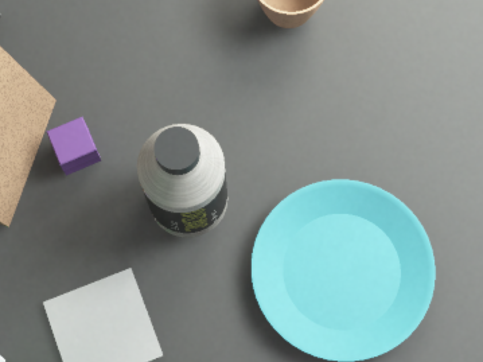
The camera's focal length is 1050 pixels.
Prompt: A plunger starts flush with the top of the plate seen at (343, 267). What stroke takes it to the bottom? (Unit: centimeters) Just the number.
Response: 1.2

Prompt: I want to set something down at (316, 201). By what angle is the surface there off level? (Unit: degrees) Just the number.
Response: 28

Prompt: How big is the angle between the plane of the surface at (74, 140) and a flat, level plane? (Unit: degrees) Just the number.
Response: 0

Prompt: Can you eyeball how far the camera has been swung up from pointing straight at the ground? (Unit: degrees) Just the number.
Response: 16

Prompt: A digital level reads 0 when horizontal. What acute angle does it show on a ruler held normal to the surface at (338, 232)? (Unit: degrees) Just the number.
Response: 90

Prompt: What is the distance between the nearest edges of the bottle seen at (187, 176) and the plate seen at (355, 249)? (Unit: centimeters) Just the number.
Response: 3.1

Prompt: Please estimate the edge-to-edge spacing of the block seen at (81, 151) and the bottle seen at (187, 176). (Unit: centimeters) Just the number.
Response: 4.5

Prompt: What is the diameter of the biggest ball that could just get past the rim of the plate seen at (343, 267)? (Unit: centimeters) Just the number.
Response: 13.3

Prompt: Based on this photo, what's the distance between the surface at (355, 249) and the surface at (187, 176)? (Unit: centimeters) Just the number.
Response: 16.6

